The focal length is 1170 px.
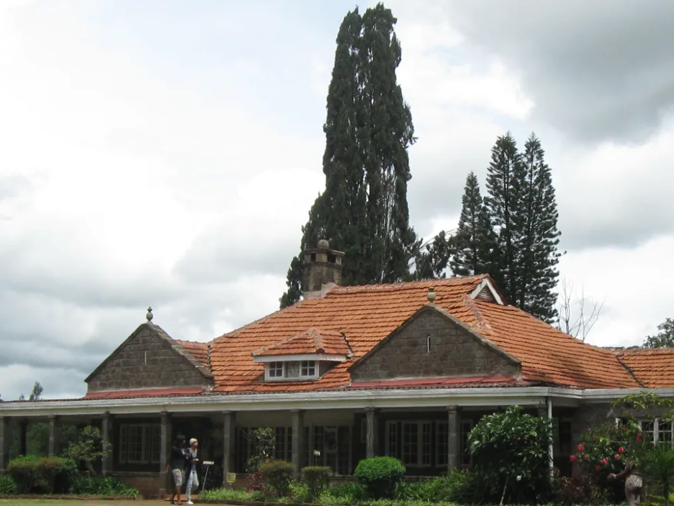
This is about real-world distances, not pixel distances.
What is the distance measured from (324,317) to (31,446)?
2329 centimetres

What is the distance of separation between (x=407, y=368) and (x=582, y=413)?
426cm

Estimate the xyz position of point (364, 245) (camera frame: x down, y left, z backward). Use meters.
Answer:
(-0.28, -1.05, -43.83)

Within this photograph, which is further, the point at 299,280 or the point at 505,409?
the point at 299,280

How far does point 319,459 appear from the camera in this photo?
29.5m

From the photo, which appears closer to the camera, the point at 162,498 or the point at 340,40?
the point at 162,498

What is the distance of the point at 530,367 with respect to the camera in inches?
1036

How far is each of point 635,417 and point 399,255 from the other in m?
20.7

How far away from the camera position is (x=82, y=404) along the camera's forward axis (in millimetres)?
31489

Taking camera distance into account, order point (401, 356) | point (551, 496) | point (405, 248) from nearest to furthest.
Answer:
point (551, 496)
point (401, 356)
point (405, 248)

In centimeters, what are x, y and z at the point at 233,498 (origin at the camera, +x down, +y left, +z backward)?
(542, 228, -2554)

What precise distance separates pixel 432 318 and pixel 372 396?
2647 millimetres

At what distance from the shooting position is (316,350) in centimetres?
2970

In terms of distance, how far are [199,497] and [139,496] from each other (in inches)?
124

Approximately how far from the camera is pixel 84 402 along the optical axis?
103 ft

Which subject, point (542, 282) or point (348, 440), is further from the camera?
point (542, 282)

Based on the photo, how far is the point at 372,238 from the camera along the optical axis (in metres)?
44.1

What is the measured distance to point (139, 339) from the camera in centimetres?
3281

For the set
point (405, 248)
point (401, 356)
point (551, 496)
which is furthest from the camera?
point (405, 248)

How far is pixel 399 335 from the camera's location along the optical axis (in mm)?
27815

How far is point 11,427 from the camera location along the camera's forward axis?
35.0m

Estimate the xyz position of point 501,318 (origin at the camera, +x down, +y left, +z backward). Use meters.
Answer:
(1.67, -4.19, -29.42)

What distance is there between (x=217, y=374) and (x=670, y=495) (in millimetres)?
16022
